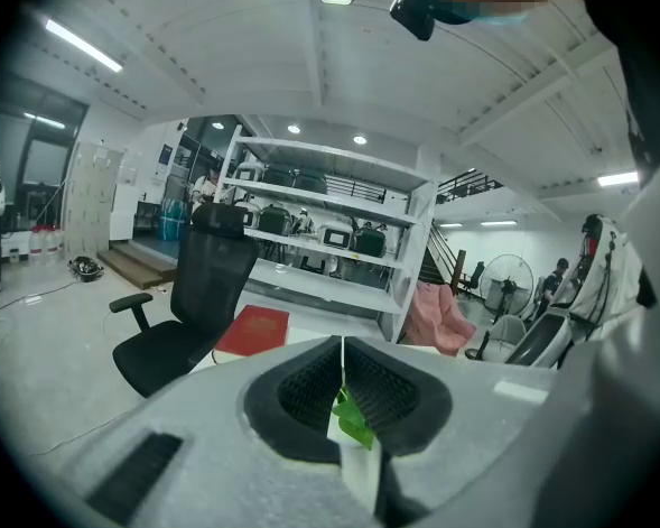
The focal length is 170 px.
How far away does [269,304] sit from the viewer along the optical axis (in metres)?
1.959

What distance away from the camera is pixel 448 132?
5.224 feet

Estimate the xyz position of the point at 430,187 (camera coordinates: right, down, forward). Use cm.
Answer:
(95.0, -71.8, 134.7)

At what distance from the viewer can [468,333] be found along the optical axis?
1.293 meters

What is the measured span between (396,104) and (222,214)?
2304 mm

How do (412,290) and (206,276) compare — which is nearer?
(206,276)

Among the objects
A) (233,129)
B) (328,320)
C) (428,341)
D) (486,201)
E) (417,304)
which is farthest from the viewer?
(233,129)

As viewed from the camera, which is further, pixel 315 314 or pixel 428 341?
pixel 315 314

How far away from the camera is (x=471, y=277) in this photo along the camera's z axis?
3978 millimetres

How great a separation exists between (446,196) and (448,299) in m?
5.416

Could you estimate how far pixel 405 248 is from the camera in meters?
1.813

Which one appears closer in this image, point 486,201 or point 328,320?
point 328,320

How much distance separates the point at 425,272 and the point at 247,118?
8.035 metres

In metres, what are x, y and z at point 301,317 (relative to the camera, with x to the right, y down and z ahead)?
(-0.314, 0.600, 1.843)

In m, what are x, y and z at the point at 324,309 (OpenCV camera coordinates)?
(-0.075, 0.589, 2.135)

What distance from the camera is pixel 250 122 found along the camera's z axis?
4778 mm

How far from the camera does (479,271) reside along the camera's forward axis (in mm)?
3789

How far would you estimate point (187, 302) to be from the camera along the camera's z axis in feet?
2.582

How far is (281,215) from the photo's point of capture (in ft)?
5.017

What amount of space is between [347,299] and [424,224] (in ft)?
3.166

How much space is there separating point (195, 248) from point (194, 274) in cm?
14.2

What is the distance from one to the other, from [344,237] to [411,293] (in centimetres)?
80.3

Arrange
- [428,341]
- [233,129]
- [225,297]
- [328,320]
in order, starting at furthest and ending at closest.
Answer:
[233,129]
[328,320]
[428,341]
[225,297]
